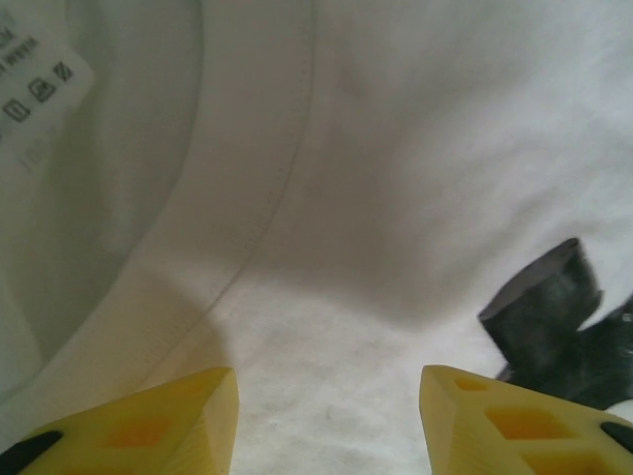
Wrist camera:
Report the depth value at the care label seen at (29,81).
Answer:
71 mm
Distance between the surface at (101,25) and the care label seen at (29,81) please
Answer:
17 mm
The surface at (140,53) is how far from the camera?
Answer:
75 mm
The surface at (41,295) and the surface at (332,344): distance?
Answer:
68 mm
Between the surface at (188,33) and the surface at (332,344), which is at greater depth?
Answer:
The surface at (332,344)
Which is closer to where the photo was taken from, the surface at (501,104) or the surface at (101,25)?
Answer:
The surface at (101,25)
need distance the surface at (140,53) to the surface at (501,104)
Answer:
87 mm
